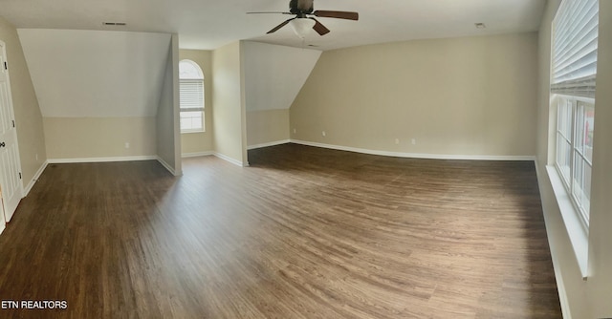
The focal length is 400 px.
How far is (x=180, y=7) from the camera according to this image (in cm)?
473

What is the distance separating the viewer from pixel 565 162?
354 centimetres

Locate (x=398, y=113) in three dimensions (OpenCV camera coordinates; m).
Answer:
(2.01, -1.01, 8.62)

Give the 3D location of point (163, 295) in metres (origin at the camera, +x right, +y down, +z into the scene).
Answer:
(-1.02, 0.97, 2.82)

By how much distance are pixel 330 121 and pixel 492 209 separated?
18.8 feet

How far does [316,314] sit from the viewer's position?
2.55m

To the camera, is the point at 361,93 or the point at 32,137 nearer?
the point at 32,137

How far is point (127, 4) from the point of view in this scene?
14.8 feet

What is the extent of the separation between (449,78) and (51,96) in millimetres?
7620

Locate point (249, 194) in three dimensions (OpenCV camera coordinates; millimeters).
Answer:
(-830, 509, 5770)

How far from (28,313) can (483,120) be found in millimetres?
7586

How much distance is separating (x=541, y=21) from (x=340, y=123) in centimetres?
483

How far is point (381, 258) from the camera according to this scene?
3.45 meters

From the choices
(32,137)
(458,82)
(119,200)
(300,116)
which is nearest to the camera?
(119,200)

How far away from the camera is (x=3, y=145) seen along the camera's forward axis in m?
4.55

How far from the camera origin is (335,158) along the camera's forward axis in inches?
347

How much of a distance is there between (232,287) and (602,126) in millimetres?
2452

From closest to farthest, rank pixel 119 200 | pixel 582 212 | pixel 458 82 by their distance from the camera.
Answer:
pixel 582 212
pixel 119 200
pixel 458 82

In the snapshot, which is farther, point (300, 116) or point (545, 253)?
point (300, 116)

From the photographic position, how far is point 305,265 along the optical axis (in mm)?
3326

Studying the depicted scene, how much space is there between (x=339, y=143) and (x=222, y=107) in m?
3.07

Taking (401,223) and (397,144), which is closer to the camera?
(401,223)

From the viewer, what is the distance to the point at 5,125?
4758 millimetres
